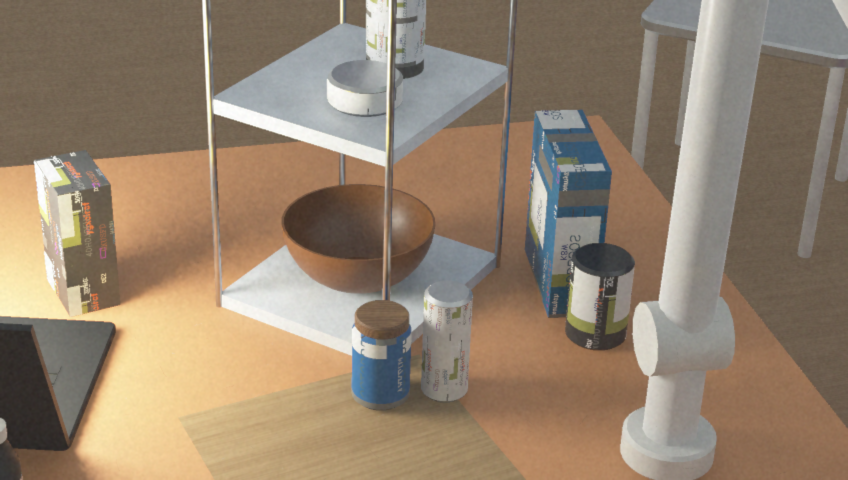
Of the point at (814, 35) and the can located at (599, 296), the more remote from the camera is the point at (814, 35).
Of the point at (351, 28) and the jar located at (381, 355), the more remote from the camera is the point at (351, 28).
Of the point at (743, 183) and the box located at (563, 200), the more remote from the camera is the point at (743, 183).
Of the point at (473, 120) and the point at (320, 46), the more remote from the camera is the point at (473, 120).
